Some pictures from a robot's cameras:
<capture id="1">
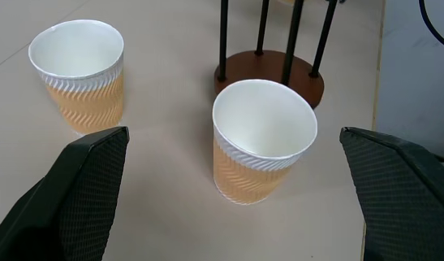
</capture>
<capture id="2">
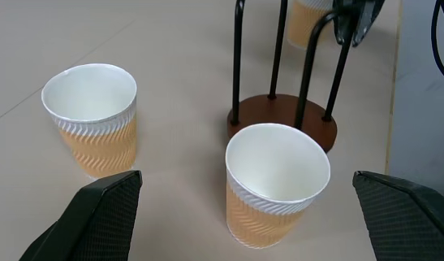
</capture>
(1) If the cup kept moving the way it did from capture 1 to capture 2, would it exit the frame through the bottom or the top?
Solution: The bottom.
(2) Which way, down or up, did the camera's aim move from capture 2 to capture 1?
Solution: Down.
